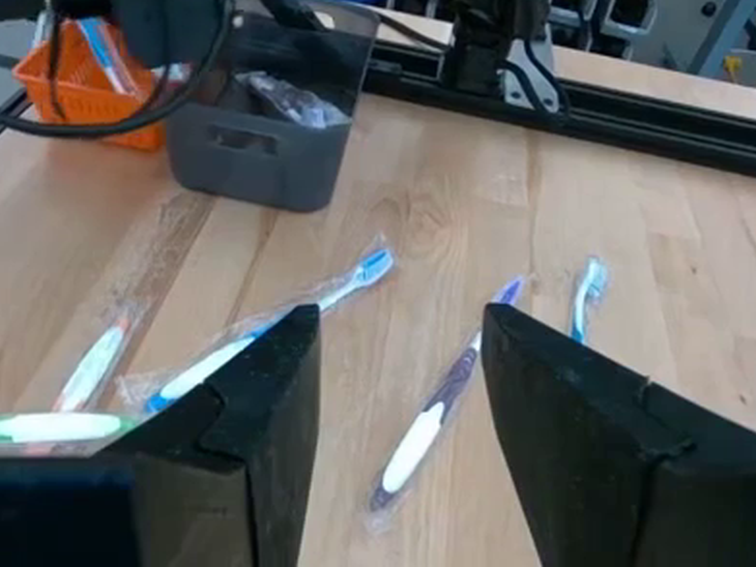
Q: Along the approach axis, how far is the orange basket located at 93,103 ahead of the jaws (centimetres)? Leave out the unit.
A: 36.7
Q: So if I just push forward from here, do I pass within 4 cm of the grey bin located at 248,157?
A: No
Q: Tell me the sideways distance I'd have to cover to line up with the blue-bristled toothbrush located at 592,285. In centimetres, please.
A: right 16.6
Q: Quick check: fingertips to the grey bin located at 248,157, along the approach axis, how far (centimetres)? Leave out the unit.
A: 32.4
